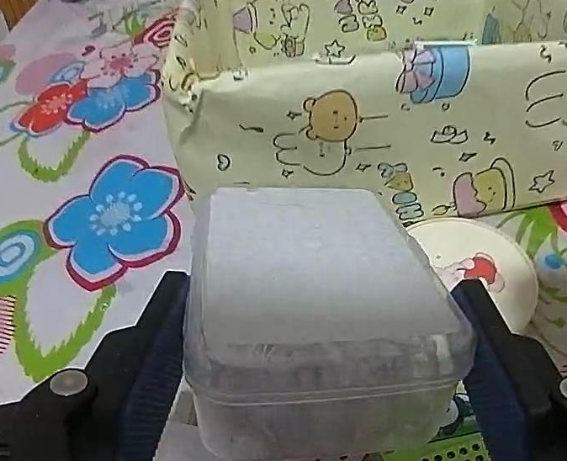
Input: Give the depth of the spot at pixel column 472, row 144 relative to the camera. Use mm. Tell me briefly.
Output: Its depth is about 203 mm.
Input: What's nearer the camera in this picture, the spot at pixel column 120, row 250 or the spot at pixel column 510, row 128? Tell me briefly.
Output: The spot at pixel column 510, row 128 is closer.
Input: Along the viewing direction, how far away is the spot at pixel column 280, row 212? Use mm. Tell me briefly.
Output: Its depth is about 137 mm.
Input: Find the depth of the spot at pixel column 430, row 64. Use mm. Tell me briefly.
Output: Depth: 174 mm.
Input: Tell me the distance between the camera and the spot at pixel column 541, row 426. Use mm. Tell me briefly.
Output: Around 69 mm.
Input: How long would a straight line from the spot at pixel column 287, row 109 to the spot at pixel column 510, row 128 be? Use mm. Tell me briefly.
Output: About 94 mm apart.
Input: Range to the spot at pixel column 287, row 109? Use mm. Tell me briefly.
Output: About 182 mm.
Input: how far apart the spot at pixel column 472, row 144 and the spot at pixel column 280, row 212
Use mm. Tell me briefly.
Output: Roughly 107 mm in a straight line.
